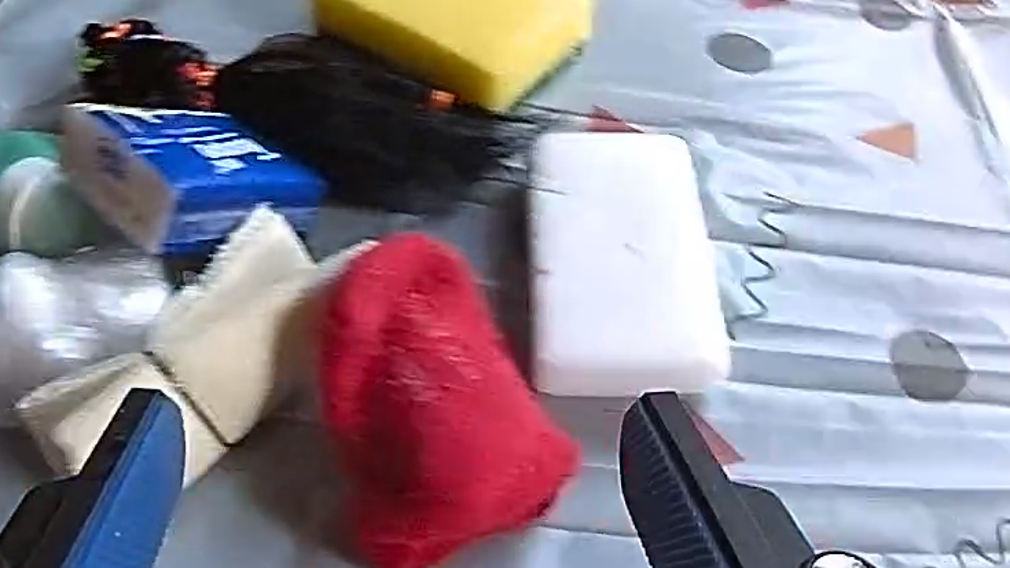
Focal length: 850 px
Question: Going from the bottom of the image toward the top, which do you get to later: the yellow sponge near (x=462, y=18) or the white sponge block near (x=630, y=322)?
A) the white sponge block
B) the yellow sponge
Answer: B)

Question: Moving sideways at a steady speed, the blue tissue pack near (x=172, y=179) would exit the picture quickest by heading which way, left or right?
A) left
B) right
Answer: A)

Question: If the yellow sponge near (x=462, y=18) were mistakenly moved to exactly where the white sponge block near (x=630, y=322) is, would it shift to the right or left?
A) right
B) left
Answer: A)

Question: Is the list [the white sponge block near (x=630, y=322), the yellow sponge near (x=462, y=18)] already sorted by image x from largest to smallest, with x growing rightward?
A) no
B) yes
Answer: B)

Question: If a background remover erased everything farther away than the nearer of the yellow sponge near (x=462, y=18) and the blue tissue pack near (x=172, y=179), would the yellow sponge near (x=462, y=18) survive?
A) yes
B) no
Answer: B)

